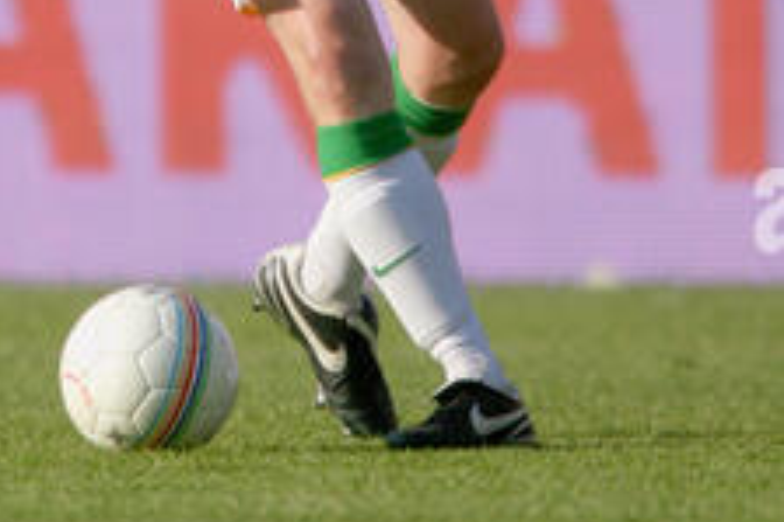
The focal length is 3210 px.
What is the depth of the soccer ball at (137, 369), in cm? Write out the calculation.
Opposite edges: (58, 369), (239, 369)
Actual span ~ 30.8 cm
Span in pixels = 239 - 58 = 181 px
Distance = focal length * actual span / span in pixels = 3210 * 30.8 / 181 = 546.2 cm
